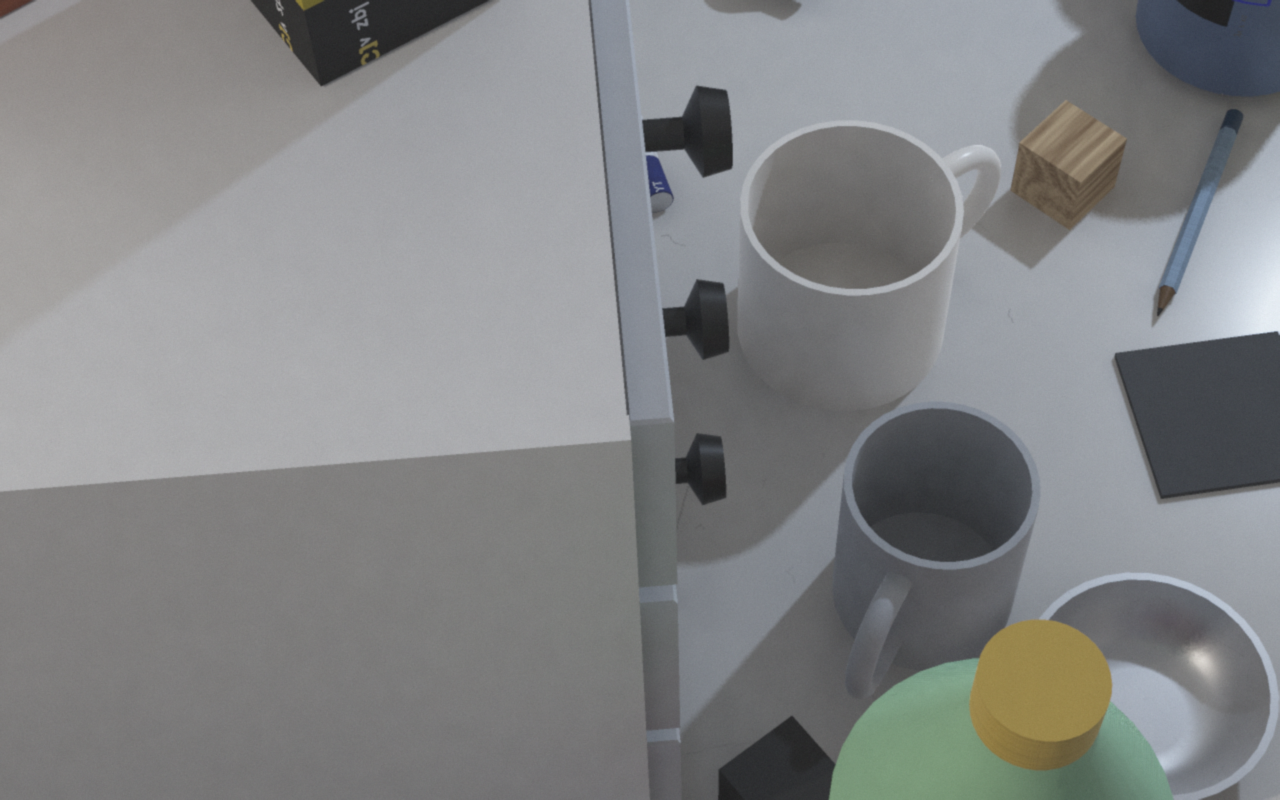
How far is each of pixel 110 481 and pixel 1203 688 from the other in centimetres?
45.6

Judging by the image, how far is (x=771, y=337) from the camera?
85.8 centimetres

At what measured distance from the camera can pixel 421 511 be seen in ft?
1.765

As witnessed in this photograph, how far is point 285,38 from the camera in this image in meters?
0.589

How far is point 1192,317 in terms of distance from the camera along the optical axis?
2.960 ft

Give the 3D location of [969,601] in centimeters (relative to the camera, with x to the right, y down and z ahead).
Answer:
(12.0, 7.4, 77.0)

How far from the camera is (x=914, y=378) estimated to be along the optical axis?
0.879 meters

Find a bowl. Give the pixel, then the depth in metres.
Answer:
(1180, 674), 0.807 metres

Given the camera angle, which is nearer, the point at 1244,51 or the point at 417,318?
the point at 417,318

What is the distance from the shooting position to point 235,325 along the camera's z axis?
0.540 metres

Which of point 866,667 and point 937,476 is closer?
point 866,667

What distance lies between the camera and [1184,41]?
95.0 cm

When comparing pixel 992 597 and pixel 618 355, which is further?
pixel 992 597

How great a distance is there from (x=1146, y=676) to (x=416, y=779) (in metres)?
0.295

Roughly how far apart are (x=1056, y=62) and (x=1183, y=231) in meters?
0.114

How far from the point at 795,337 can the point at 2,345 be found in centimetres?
38.2

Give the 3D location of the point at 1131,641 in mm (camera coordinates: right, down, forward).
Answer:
(189, 93, 813)

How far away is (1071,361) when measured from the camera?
2.925 feet

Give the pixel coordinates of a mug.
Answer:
(937, 513)
